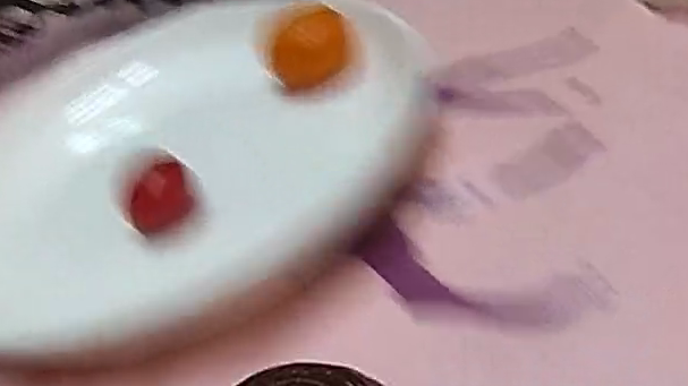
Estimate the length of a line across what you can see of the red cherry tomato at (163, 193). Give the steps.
True size ≈ 3.0 cm
Opposite edges: (132, 225), (186, 171)
Size in the image = √((186 − 132)² + (225 − 171)²) = 76 px
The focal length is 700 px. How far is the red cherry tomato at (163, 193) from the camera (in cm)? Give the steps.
Depth = focal length × true size ÷ size in the image = 700 × 3.0 ÷ 76 = 27.6 cm
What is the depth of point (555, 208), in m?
0.23
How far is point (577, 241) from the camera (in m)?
0.22
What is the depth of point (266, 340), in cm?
23.4
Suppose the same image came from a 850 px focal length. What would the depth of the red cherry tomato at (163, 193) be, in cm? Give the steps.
Depth = focal length × true size ÷ size in the image = 850 × 3.0 ÷ 76 = 33.6 cm
